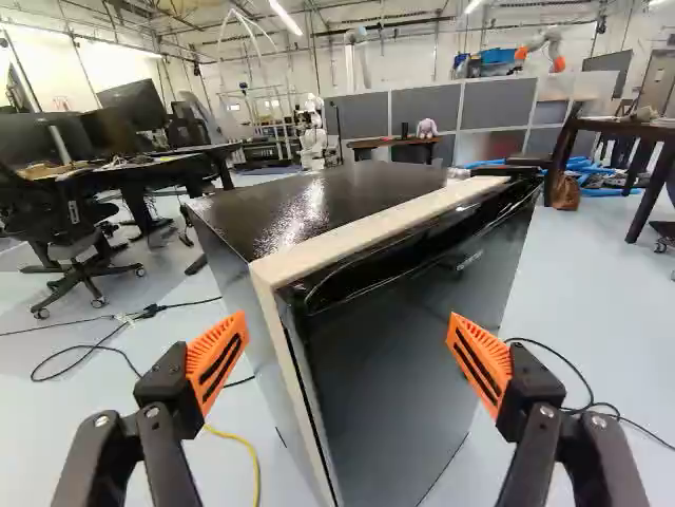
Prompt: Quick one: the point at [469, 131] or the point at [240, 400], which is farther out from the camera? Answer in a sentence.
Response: For the point at [240, 400] versus the point at [469, 131], the deeper object is the point at [469, 131].

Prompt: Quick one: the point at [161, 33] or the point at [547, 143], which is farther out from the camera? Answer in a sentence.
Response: For the point at [547, 143] versus the point at [161, 33], the deeper object is the point at [161, 33].

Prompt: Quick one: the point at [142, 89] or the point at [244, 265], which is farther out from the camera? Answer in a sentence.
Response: For the point at [244, 265] versus the point at [142, 89], the deeper object is the point at [142, 89].

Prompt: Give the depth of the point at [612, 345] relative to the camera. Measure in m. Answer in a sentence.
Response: The point at [612, 345] lies at roughly 1.05 m from the camera.

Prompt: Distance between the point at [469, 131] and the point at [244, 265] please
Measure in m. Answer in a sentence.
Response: The point at [244, 265] lies at a distance from the point at [469, 131] of about 3.81 m.

